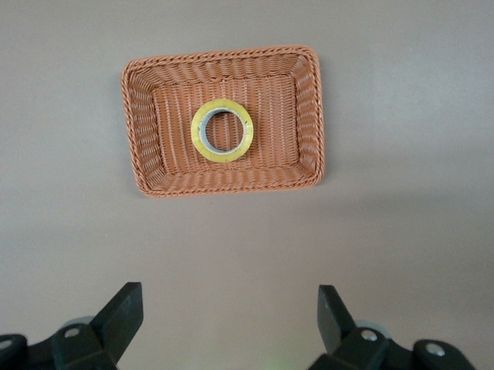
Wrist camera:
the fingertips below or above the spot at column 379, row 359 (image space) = above
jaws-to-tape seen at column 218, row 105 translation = left: 4.5 cm / up: 17.6 cm / forward: 38.5 cm
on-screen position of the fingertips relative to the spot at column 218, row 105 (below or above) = below
